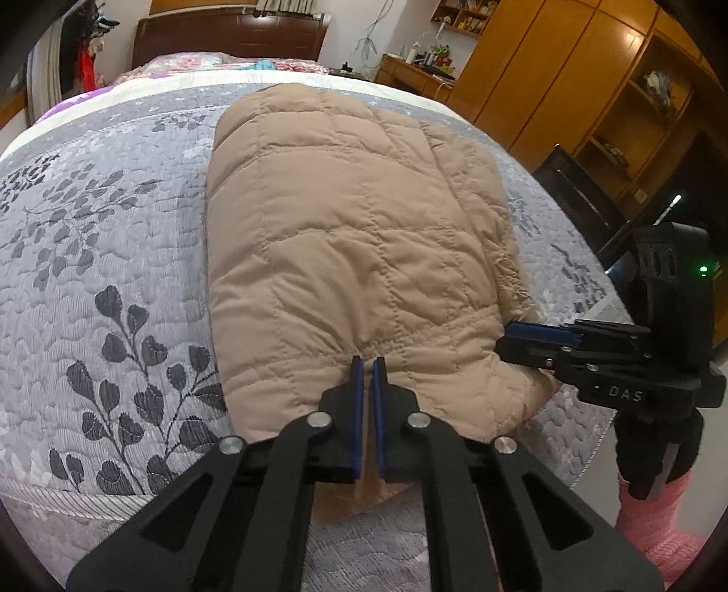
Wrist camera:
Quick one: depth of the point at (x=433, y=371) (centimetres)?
roughly 13.4 centimetres
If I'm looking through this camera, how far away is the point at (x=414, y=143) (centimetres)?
roughly 19.4 centimetres
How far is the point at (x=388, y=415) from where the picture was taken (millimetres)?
roughly 85 millimetres
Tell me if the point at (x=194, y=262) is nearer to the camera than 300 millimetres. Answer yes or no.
yes
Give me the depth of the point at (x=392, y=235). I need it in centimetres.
roughly 14.3 centimetres
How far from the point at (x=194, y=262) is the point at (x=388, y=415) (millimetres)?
roughly 171 millimetres
